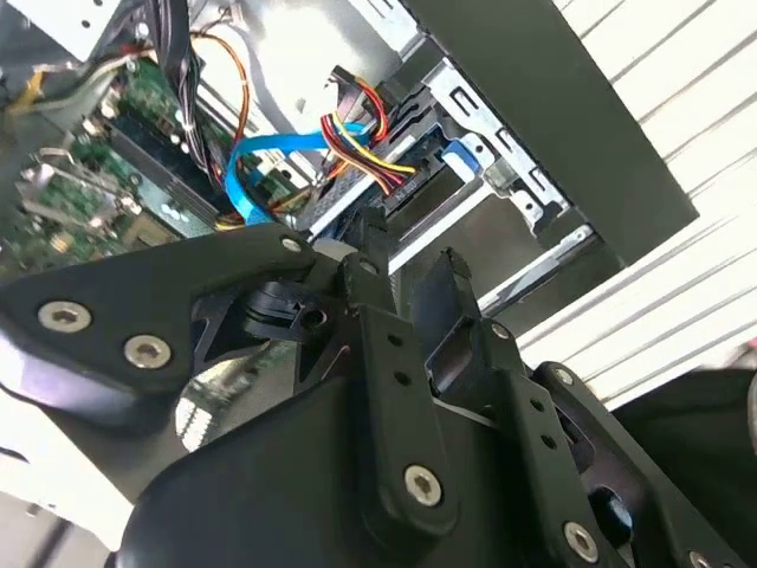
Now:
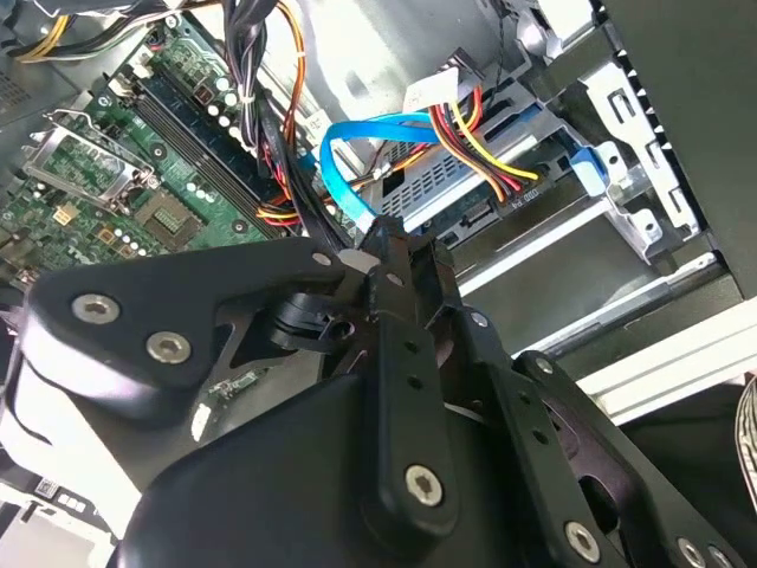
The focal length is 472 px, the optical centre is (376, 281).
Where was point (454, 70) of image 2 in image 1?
[335, 85]
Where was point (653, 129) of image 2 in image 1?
[498, 118]
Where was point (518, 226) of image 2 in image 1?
[414, 216]
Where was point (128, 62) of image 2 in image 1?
[100, 104]
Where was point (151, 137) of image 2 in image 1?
[128, 168]
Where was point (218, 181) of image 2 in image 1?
[188, 202]
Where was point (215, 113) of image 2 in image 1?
[177, 141]
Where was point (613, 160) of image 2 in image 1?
[479, 149]
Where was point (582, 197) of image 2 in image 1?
[464, 184]
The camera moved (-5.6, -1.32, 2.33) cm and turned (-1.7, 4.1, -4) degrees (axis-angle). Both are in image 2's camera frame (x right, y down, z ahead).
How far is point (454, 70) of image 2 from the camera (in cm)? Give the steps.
In image 1: (335, 85)
Lens distortion: small
Without the rotation = (335, 85) rotated by (1.7, -4.1, 4) degrees = (315, 63)
Disparity in x = 315 - 454 = -139 px
Pixels from centre = 315 - 376 = -61 px
Depth = (focal length * move right - pixels from centre * move ahead) / disparity = (472 * (-5.6) - (-61) * 2.33) / (-139) = (-2643.2 - (-142.13)) / (-139) = -2501.07 / (-139) = 18.0 cm
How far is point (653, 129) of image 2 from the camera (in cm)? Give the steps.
In image 1: (498, 118)
Lens distortion: small
Without the rotation = (498, 118) rotated by (1.7, -4.1, 4) degrees = (475, 113)
Disparity in x = 475 - 653 = -178 px
Pixels from centre = 475 - 376 = 99 px
Depth = (focal length * move right - pixels from centre * move ahead) / disparity = (472 * (-5.6) - 99 * 2.33) / (-178) = (-2643.2 - 230.67) / (-178) = -2873.87 / (-178) = 16.1 cm
